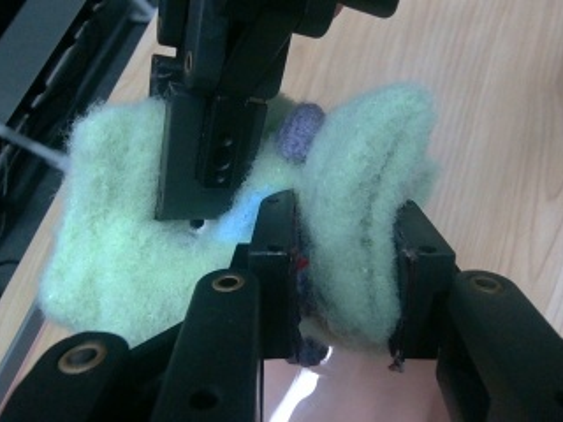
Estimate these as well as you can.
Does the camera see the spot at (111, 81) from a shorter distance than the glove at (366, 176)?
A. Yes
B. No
B.
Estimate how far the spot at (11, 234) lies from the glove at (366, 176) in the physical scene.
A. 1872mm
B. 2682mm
A.
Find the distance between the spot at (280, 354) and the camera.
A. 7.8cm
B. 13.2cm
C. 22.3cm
A.
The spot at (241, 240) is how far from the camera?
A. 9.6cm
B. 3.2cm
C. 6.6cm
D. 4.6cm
A.
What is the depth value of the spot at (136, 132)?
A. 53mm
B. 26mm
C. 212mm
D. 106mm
D.
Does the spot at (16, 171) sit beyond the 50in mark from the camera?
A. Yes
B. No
A.
